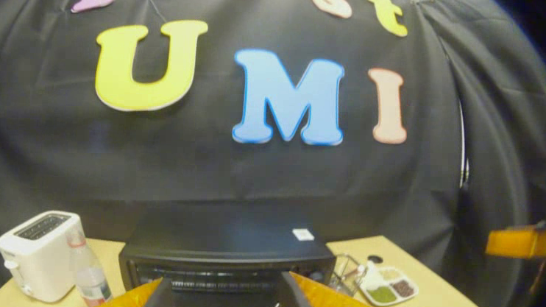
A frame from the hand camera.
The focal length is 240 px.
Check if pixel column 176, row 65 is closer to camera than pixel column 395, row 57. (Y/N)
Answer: Y
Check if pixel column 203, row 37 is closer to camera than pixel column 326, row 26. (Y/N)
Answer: Y
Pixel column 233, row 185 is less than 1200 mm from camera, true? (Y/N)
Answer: Y
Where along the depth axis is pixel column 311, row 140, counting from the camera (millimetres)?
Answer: It's roughly 714 mm from the lens.
